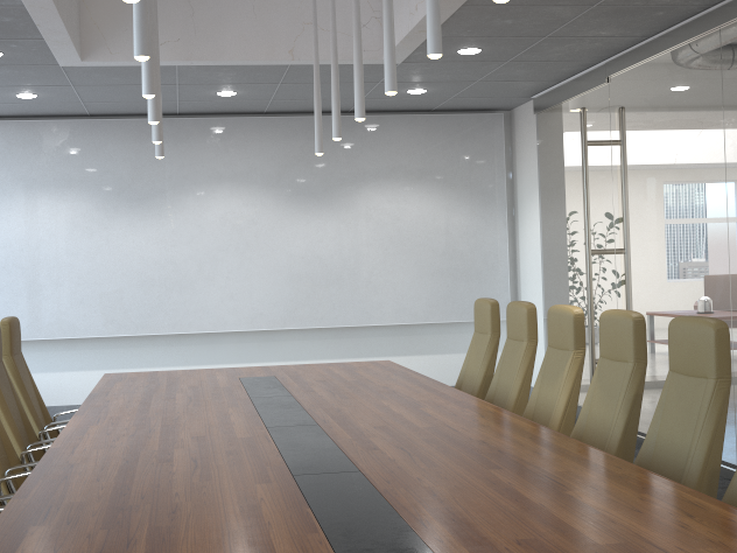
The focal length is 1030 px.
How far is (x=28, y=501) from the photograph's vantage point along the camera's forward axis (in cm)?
360

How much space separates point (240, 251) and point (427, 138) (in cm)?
258

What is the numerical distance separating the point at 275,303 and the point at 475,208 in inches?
104

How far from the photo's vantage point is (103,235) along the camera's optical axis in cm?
1157

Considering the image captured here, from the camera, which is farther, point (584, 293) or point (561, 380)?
point (584, 293)

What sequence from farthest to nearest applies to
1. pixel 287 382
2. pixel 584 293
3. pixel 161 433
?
pixel 584 293
pixel 287 382
pixel 161 433

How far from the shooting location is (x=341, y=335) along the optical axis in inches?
483

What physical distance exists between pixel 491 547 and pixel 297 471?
1.27 meters

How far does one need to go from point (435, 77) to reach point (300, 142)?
7.72 ft

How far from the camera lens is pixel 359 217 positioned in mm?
12105

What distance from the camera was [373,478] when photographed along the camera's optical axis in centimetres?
383

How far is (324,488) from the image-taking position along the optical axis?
145 inches

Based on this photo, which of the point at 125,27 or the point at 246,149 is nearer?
the point at 125,27

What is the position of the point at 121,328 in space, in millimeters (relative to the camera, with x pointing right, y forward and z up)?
(-2796, 11615, -588)

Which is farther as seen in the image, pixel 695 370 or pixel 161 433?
pixel 161 433

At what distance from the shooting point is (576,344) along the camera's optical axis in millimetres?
6038

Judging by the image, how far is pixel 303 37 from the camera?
29.4 feet

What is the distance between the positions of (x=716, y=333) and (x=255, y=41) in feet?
18.2

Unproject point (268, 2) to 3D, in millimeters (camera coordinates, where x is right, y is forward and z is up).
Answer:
(-868, 8913, 2378)

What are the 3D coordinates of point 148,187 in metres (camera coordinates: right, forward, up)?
(-2.51, 11.66, 1.02)

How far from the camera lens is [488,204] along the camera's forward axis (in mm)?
12382

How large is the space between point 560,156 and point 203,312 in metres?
4.32

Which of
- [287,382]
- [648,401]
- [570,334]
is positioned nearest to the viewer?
[570,334]
